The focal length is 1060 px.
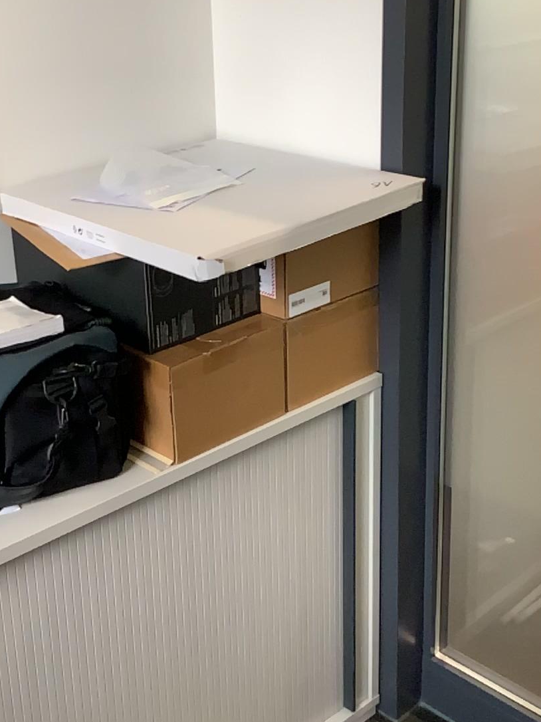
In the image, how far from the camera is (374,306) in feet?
6.31

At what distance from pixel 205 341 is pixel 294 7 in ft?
2.18

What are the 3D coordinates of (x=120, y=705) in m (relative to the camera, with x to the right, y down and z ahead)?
(-0.25, 0.57, 1.79)

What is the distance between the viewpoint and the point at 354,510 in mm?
2062

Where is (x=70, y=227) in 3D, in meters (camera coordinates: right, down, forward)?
(-0.31, -0.21, 1.65)

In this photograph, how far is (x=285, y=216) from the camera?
1.63 m

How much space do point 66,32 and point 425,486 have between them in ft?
3.59

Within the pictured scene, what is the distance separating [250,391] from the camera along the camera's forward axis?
1779 mm

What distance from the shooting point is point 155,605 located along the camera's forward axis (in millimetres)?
1784

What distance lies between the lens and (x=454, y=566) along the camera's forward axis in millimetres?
2707

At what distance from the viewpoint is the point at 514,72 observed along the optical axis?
1799 mm

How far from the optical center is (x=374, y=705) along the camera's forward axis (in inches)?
88.9

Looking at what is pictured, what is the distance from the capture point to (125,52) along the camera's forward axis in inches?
76.3

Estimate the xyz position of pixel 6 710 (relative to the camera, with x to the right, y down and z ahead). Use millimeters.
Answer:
(-397, 522, 1608)
